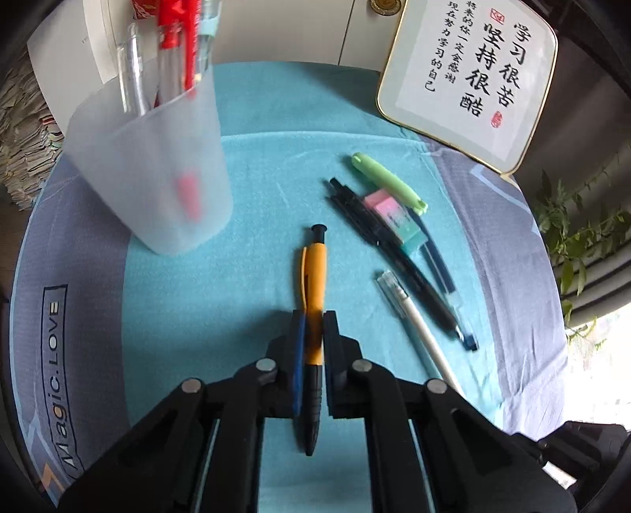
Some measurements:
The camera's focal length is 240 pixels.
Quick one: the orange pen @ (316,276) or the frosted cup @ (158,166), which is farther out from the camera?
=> orange pen
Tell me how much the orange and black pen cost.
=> The photo doesn't show what the pen cost, so I can't tell.
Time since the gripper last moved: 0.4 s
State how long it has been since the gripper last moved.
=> 0.4 s
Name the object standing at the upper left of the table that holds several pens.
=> A frosted plastic cup
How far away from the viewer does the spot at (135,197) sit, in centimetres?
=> 7.9
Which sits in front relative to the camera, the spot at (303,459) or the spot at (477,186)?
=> spot at (303,459)
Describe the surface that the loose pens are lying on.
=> A blue and grey cloth-covered table
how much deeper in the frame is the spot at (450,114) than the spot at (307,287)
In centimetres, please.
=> 5.8
